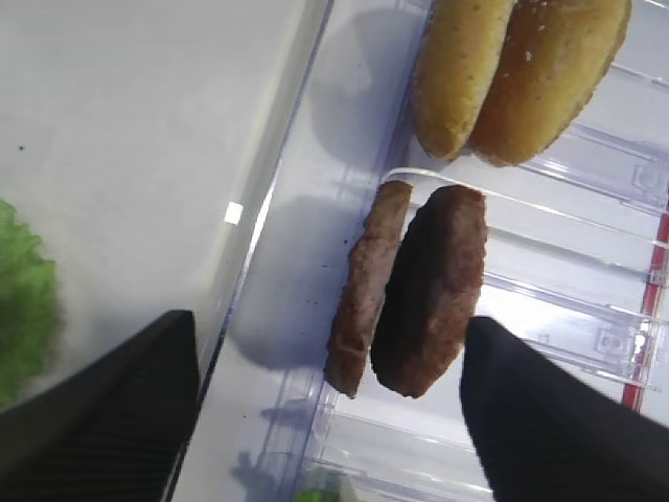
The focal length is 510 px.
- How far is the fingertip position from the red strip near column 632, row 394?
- Roughly 0.238 m.
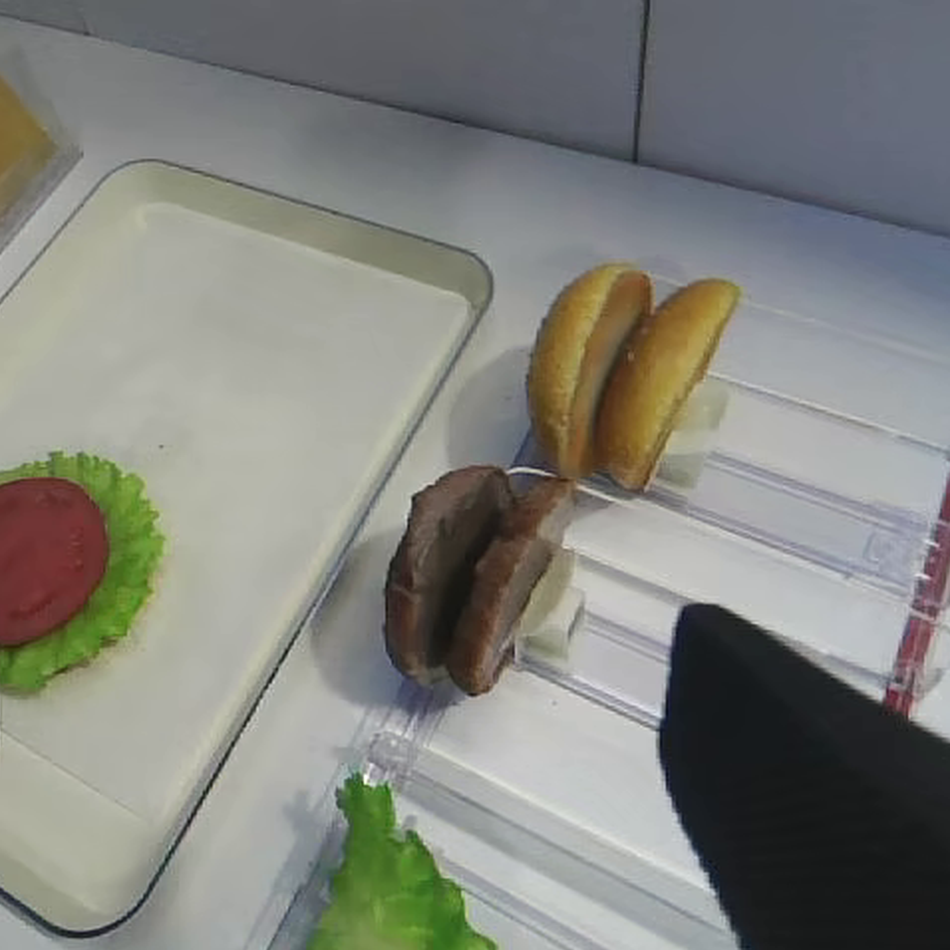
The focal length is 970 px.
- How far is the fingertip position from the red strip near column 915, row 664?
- Roughly 0.358 m.
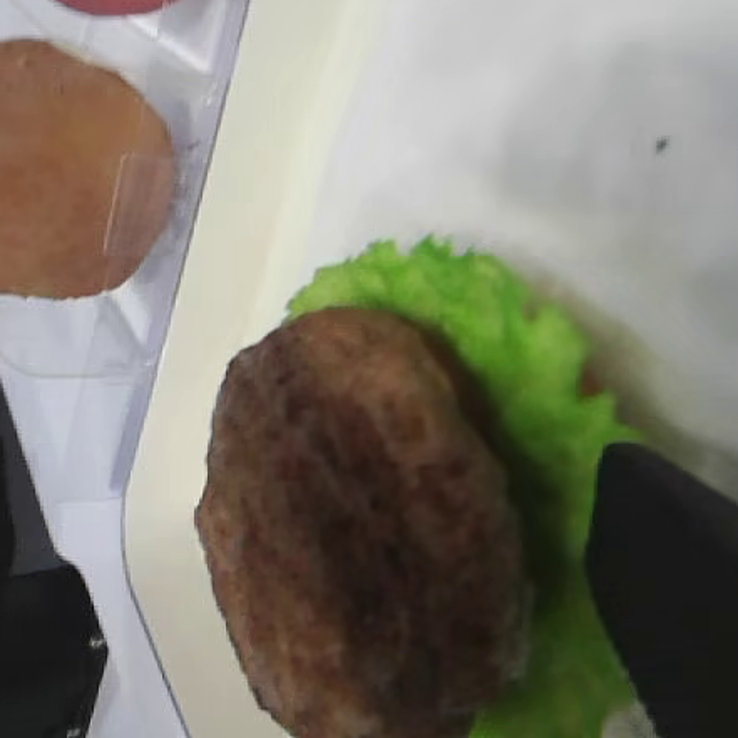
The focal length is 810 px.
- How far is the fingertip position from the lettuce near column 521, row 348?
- Roughly 0.045 m.
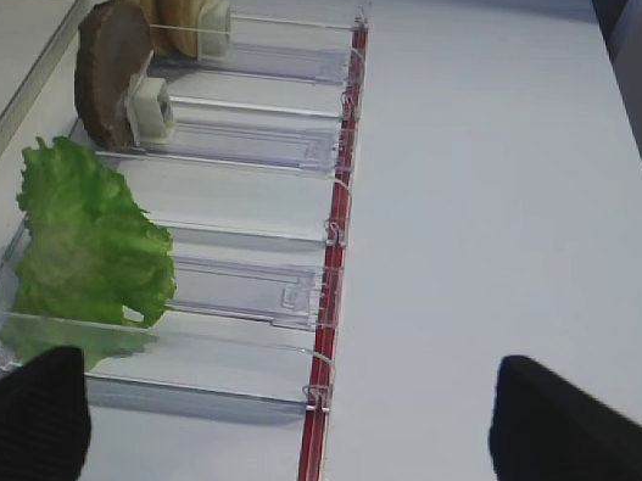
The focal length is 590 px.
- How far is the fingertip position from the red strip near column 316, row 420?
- Roughly 0.181 m.
